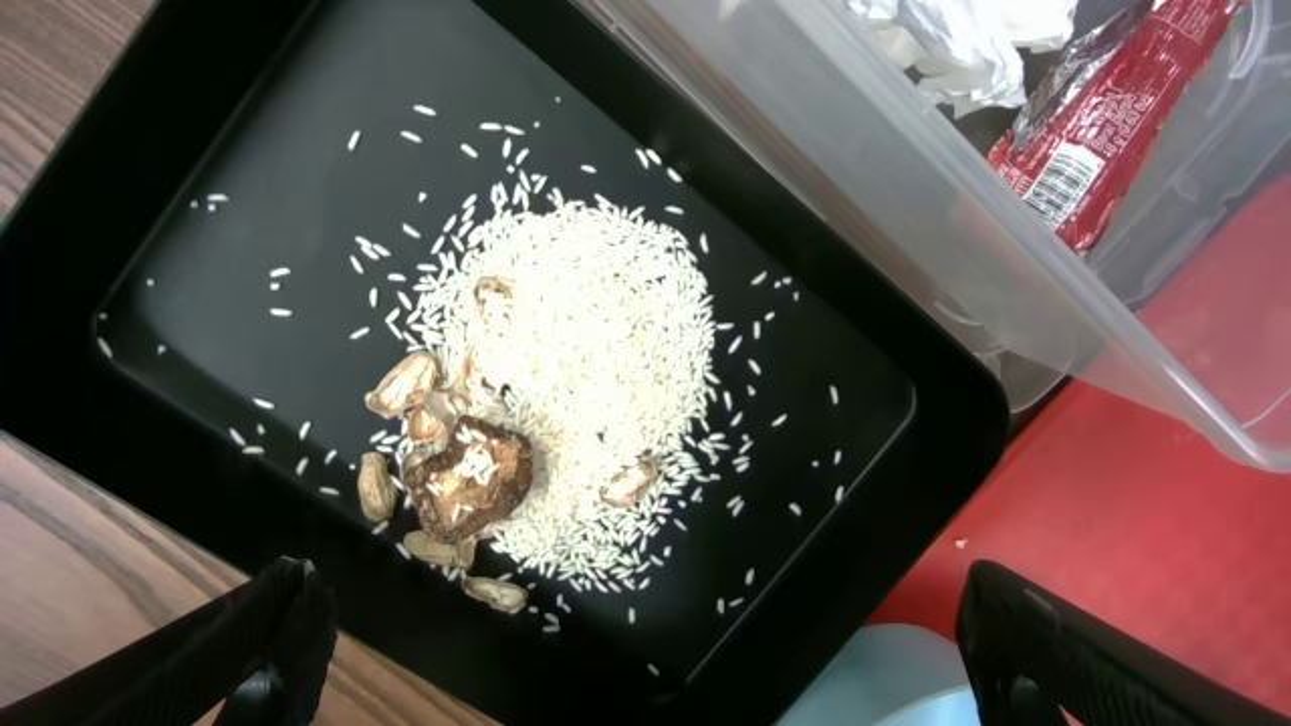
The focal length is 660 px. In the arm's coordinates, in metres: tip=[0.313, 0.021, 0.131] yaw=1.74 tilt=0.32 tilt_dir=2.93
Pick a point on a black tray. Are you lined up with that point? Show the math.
Black tray: pixel (239, 91)
Where the gripper would land: (596, 401)
Gap right in the picture: about -0.110 m
Gap up in the picture: about 0.099 m
Picture right, in the arm's axes = (cos(yaw), sin(yaw)) = (cos(1.74), sin(1.74)) = (-0.168, 0.986)
Picture up, in the arm's axes = (-sin(yaw), cos(yaw)) = (-0.986, -0.168)
Move = gap right * picture right + gap up * picture up = -0.110 * (-0.168, 0.986) + 0.099 * (-0.986, -0.168) = (-0.079, -0.125) m
New position = tip + move = (0.313, 0.021) + (-0.079, -0.125) = (0.234, -0.104) m
Distance to move = sqrt((-0.079)^2 + (-0.125)^2) = 0.148 m
Lined up (within 0.02 m)? 0.148 >= 0.02, so no
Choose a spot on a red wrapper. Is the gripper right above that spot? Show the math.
Red wrapper: pixel (1070, 170)
Where the gripper would land: (596, 401)
Gap right in the picture: about 0.161 m
Gap up in the picture: about 0.080 m
Picture right, in the arm's axes = (cos(yaw), sin(yaw)) = (cos(1.74), sin(1.74)) = (-0.168, 0.986)
Picture up, in the arm's axes = (-sin(yaw), cos(yaw)) = (-0.986, -0.168)
Move = gap right * picture right + gap up * picture up = 0.161 * (-0.168, 0.986) + 0.080 * (-0.986, -0.168) = (-0.106, 0.145) m
New position = tip + move = (0.313, 0.021) + (-0.106, 0.145) = (0.207, 0.166) m
Distance to move = sqrt((-0.106)^2 + 0.145^2) = 0.180 m
Lined up (within 0.02 m)? 0.180 >= 0.02, so no
